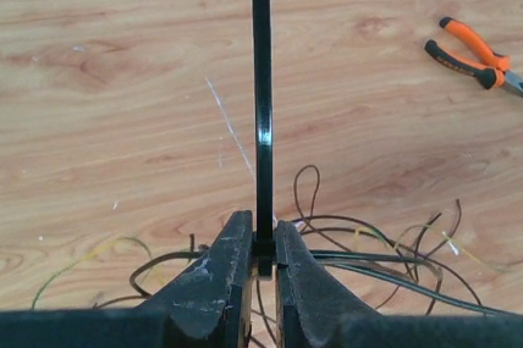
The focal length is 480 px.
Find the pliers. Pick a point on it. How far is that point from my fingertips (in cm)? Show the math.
Where the fingertips would meet: pixel (261, 227), depth ≈ 14.9 cm
Pliers: pixel (491, 72), depth ≈ 53.6 cm
Forward = object depth − fingertip depth = 53.6 − 14.9 = 38.7 cm
Right of the fingertips ≈ 25.8 cm
Down from the fingertips ≈ -12.6 cm
Total distance = √(forward² + right² + down²) = √(38.7² + 25.8² + (-12.6)²) = 48.2 cm
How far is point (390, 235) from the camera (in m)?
0.462
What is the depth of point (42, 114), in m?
0.427
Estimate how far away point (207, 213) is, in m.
0.429
